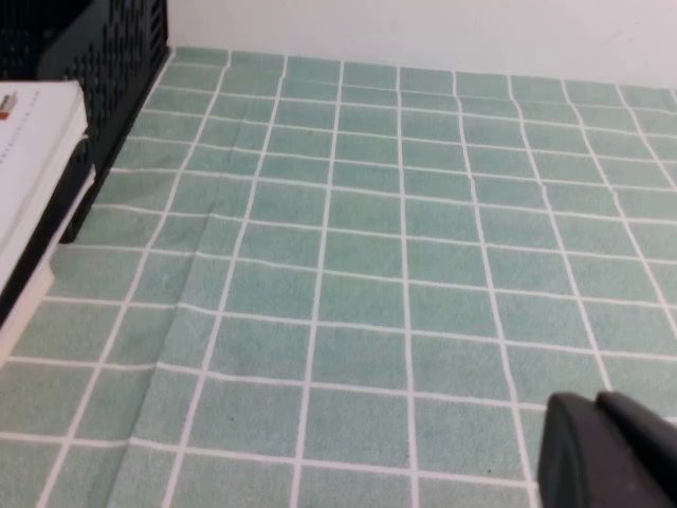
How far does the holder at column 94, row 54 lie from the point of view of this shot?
Its depth is about 36.0cm.
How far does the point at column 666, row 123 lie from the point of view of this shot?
Its depth is about 51.3cm.
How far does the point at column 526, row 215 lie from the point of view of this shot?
Its depth is about 40.5cm.
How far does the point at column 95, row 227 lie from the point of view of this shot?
Its depth is about 36.1cm.
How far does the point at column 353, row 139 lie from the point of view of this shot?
Its depth is about 45.4cm.
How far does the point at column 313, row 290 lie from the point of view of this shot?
Its depth is about 33.8cm.
